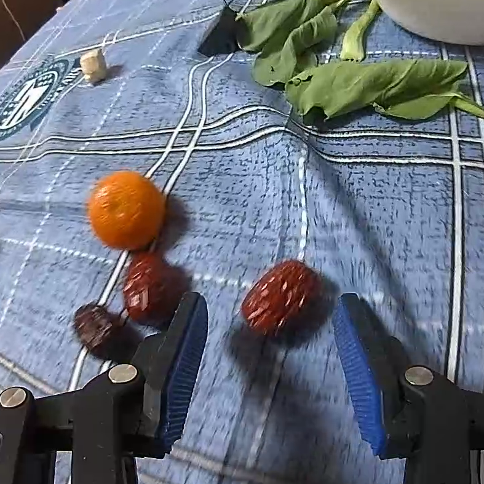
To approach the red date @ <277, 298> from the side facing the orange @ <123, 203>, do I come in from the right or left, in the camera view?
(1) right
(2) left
2
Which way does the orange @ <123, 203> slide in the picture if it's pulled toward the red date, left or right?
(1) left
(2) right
2
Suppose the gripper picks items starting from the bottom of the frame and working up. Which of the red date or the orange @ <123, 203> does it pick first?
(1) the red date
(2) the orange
1
